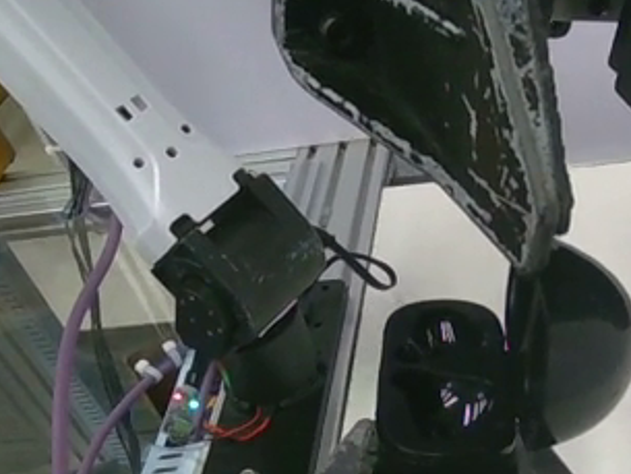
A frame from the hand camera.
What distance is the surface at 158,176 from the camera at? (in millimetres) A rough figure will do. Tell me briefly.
Approximately 447 mm.
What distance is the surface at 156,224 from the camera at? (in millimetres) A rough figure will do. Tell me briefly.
Approximately 443 mm.
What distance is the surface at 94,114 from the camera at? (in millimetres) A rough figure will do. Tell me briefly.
Approximately 446 mm.
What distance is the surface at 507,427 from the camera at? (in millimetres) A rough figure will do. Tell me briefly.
Approximately 119 mm.
